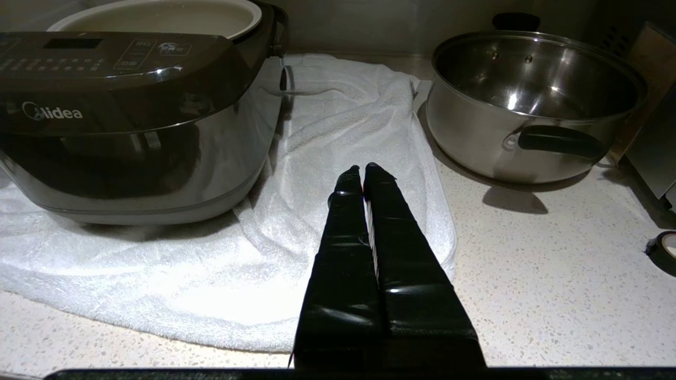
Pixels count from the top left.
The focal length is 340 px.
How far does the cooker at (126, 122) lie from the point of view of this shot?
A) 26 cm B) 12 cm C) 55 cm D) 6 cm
A) 26 cm
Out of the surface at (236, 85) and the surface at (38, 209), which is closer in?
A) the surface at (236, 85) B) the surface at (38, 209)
A) the surface at (236, 85)
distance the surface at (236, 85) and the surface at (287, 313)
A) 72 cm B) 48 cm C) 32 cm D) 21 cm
D) 21 cm
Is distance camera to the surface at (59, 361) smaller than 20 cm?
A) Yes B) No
B) No
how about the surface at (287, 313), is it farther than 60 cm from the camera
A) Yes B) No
B) No
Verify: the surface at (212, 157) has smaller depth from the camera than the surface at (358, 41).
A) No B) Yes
B) Yes
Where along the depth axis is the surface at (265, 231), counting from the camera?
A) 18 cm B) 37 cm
B) 37 cm
